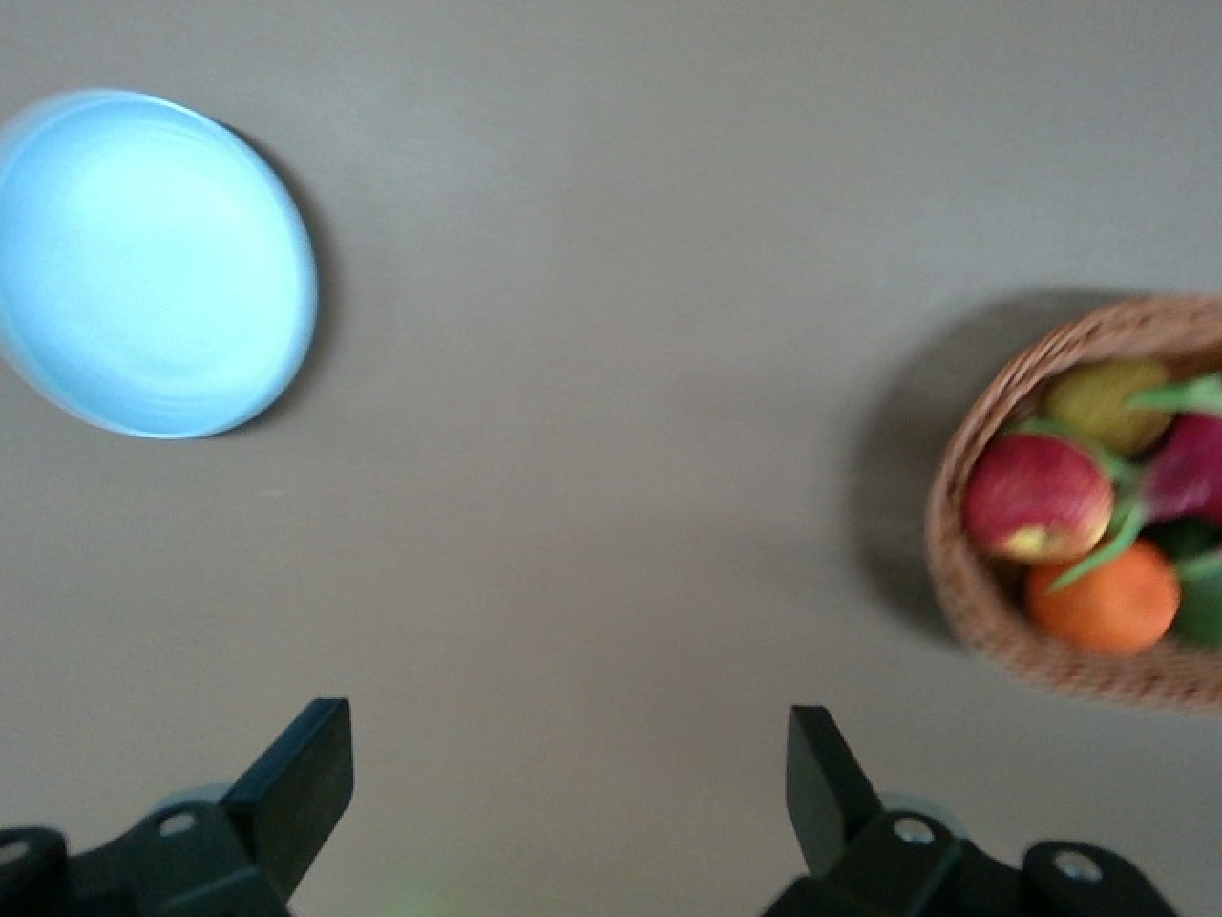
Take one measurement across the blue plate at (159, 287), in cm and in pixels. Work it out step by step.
True size ≈ 19.7 cm
Opposite edges: (158, 100), (158, 436)
Apparent size = 436 - 100 = 336 px
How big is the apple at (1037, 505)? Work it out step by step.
True size ≈ 7.5 cm
Opposite edges: (1027, 562), (1051, 435)
Apparent size = √((1051 - 1027)² + (562 - 435)²) = 129 px
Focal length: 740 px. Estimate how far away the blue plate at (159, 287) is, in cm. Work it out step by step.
Distance = focal length × true size / apparent size = 740 × 19.7 / 336 = 43.4 cm
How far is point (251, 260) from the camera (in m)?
0.454
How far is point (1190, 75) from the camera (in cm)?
42.4
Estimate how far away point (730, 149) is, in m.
0.438
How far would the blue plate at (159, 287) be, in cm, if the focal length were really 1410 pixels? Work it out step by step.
Distance = focal length × true size / apparent size = 1410 × 19.7 / 336 = 82.7 cm
